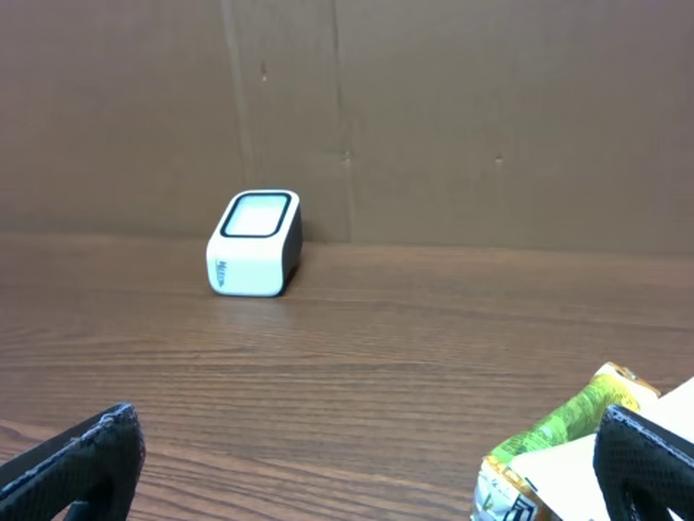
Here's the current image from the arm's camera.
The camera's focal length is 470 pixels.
Give me the depth of the spot at pixel (x=127, y=463).
A: 5.2 inches
B: 10.8 inches
C: 3.6 inches
D: 7.5 inches
C
Is it the spot at pixel (x=415, y=400) or the spot at pixel (x=652, y=446) that's farther from the camera?
A: the spot at pixel (x=415, y=400)
B: the spot at pixel (x=652, y=446)
A
How much farther from the camera is the spot at pixel (x=152, y=459) than the spot at pixel (x=529, y=431)?
A: 3.3 inches
B: 5.5 inches
A
